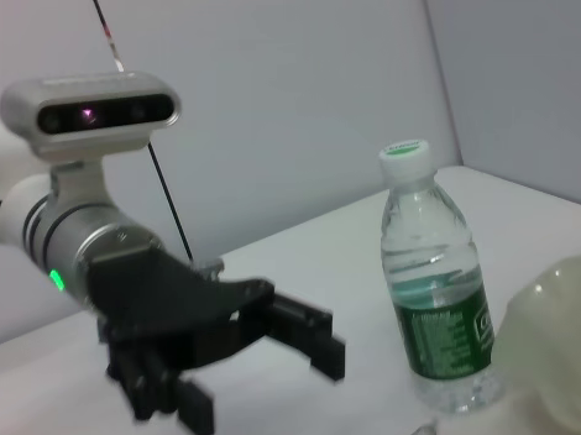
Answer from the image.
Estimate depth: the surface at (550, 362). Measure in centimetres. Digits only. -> 46.4
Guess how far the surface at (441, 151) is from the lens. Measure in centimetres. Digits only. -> 92.3
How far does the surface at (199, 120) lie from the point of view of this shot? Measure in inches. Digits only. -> 33.6
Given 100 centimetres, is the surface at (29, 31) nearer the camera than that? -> yes
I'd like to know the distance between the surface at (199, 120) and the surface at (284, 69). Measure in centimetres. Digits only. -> 11.3
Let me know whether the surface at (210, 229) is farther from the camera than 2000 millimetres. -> no
